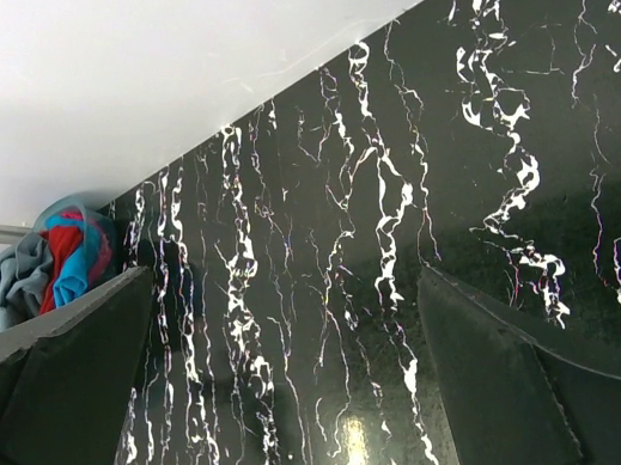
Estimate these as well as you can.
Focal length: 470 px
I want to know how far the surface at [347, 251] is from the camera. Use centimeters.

~47.6 centimeters

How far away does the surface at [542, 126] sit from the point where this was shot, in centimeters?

~36.9 centimeters

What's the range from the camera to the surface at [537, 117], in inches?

~14.6 inches

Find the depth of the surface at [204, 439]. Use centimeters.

~58.1 centimeters

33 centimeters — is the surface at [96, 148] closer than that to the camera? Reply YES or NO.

NO

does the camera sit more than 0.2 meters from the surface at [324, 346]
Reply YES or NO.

YES

